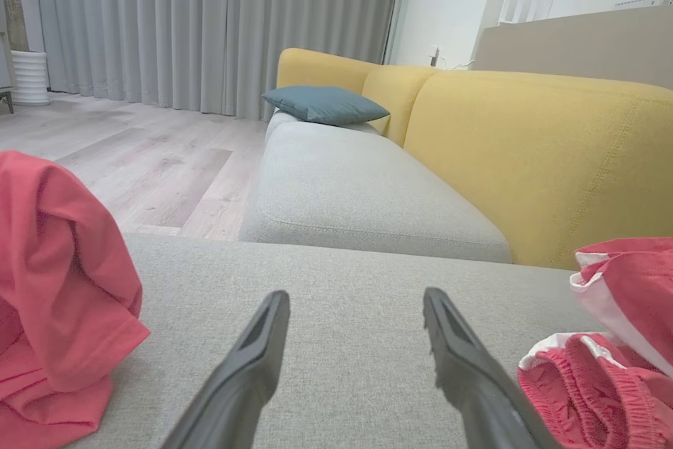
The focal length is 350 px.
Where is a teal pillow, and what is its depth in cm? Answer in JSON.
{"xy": [325, 103], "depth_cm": 159.3}
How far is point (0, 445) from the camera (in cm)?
16.7
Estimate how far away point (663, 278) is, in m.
0.213
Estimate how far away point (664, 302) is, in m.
0.212
